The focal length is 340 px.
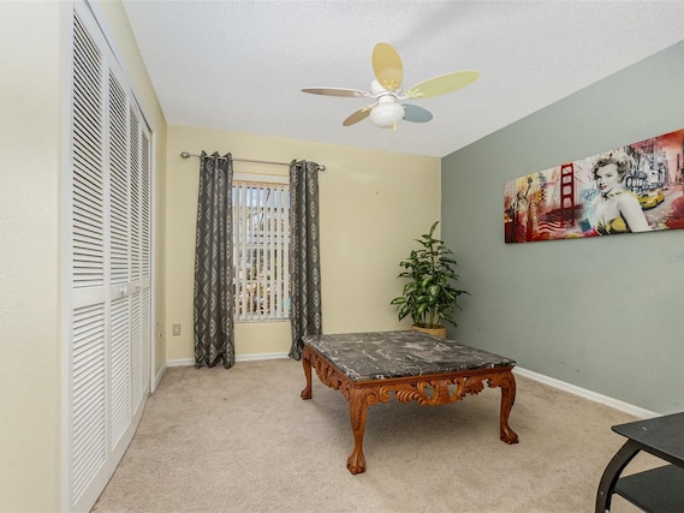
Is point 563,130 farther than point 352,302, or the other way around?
point 352,302

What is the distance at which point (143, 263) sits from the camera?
2493 millimetres

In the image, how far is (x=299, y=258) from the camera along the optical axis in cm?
385

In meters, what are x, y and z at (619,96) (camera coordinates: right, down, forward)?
(2.07, -1.19, 2.65)

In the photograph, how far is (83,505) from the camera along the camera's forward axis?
4.26 feet

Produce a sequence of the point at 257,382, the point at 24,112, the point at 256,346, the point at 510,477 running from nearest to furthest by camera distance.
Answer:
the point at 24,112 → the point at 510,477 → the point at 257,382 → the point at 256,346

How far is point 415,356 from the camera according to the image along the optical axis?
213 centimetres

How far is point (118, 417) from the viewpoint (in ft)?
5.67

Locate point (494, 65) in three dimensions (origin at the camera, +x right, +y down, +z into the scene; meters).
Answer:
(1.11, -1.39, 2.55)

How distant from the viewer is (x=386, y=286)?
4.39m

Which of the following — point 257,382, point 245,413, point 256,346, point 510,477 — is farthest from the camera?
point 256,346

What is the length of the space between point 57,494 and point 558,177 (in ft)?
12.3

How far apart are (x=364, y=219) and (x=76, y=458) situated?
11.6ft

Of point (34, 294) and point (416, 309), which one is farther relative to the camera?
point (416, 309)

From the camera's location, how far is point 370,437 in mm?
2072

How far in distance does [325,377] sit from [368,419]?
47 centimetres

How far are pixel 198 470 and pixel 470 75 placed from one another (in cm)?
244

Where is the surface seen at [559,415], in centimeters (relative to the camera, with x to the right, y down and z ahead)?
(152, 111, 247)

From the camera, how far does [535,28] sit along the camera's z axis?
216 cm

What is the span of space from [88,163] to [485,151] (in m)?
3.75

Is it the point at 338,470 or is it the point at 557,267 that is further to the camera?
the point at 557,267

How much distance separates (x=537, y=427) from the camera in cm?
228

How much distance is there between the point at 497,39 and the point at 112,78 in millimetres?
2289
